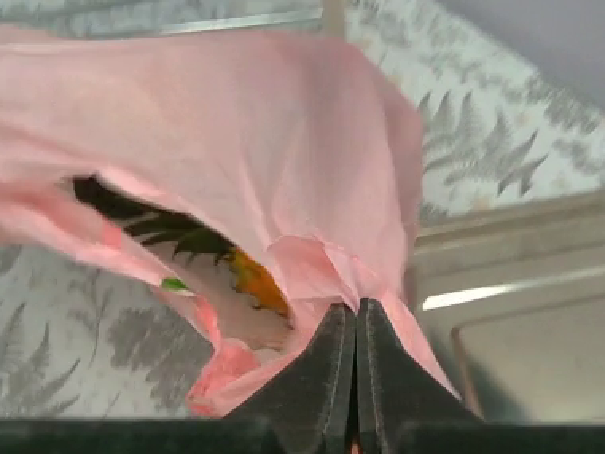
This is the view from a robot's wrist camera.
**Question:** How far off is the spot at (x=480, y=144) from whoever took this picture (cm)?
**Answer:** ~54 cm

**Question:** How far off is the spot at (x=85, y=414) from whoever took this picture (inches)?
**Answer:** ~18 in

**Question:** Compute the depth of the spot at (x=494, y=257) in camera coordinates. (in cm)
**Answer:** ~48 cm

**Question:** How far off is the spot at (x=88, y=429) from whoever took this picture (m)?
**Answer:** ~0.04 m

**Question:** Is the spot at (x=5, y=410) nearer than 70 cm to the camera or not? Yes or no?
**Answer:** Yes

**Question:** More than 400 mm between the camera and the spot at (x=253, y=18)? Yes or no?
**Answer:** Yes

